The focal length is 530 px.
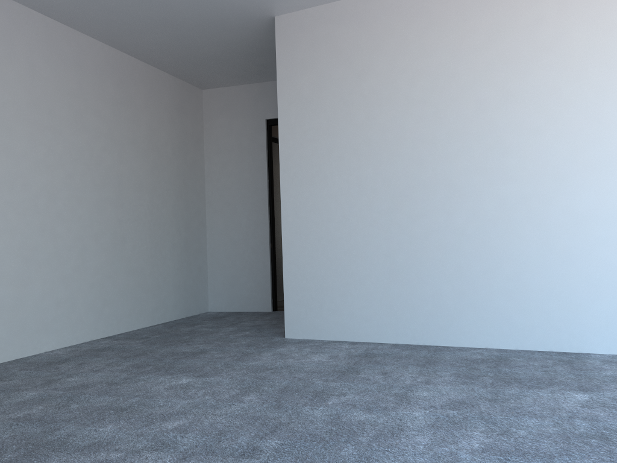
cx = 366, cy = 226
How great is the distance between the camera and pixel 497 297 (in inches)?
134

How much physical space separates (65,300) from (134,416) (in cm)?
220

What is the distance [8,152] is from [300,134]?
2003 mm

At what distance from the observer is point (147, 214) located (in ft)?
16.4

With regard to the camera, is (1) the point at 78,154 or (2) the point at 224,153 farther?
(2) the point at 224,153

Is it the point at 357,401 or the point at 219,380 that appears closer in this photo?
the point at 357,401

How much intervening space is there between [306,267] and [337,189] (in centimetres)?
64

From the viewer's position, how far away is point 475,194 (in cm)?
348

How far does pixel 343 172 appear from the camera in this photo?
3880 mm

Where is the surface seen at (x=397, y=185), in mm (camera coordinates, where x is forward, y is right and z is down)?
(3702, 218, -281)

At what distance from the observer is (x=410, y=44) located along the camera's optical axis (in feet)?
12.1

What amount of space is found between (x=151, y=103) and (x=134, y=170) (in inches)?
28.8

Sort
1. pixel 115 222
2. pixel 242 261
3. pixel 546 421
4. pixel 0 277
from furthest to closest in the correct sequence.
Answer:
pixel 242 261 → pixel 115 222 → pixel 0 277 → pixel 546 421

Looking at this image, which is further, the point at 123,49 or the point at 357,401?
the point at 123,49

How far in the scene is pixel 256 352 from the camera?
355 cm

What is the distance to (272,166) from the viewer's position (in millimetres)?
5824

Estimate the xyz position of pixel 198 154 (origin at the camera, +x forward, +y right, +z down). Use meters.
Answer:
(5.86, -1.86, -0.79)

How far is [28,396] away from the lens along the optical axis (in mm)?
2660

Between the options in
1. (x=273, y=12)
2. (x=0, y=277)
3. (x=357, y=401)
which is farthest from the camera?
(x=273, y=12)

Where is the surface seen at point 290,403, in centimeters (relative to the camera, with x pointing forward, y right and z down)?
(240, -35, 80)

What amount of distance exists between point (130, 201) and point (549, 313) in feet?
12.1

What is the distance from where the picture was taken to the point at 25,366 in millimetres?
3375

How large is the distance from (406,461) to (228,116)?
4.92 meters
